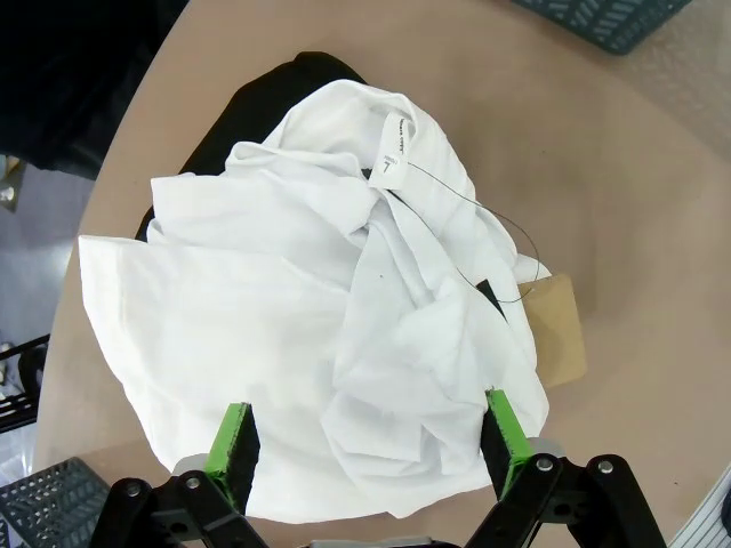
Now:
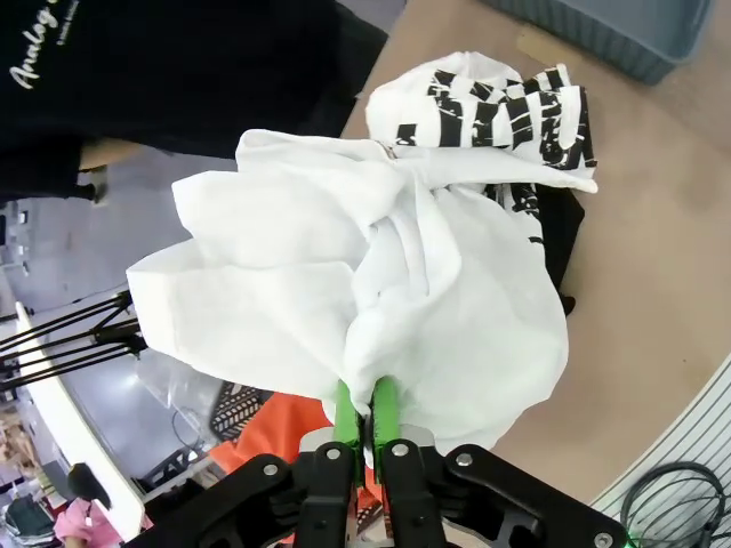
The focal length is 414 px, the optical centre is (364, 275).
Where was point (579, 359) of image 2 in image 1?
hidden
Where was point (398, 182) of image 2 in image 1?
moved
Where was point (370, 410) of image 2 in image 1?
moved
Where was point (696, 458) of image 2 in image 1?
out of view
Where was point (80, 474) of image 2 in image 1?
out of view
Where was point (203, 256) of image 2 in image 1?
moved
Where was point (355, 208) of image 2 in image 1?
moved
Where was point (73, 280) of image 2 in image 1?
out of view
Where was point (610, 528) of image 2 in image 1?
on the gripper
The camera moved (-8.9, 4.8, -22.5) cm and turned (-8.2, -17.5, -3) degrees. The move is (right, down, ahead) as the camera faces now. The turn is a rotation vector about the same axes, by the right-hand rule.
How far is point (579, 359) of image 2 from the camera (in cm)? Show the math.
In image 1: hidden, so can't triangulate
Depth ≈ 46.2 cm
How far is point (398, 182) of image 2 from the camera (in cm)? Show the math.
In image 1: it moved, so can't triangulate
Depth ≈ 14.7 cm
